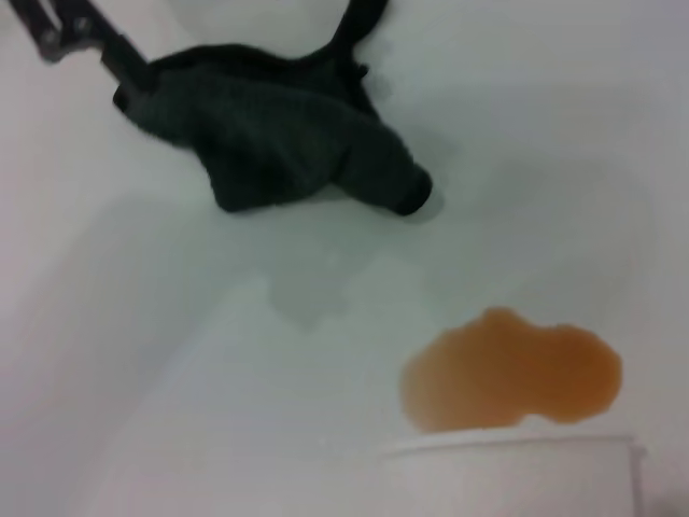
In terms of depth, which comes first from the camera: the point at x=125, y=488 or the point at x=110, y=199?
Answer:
the point at x=125, y=488
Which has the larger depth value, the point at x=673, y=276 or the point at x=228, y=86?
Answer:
the point at x=228, y=86
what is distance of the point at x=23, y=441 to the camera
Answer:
around 259 millimetres
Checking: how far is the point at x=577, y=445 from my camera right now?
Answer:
around 216 millimetres
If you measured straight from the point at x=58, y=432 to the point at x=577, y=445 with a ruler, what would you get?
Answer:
around 194 millimetres
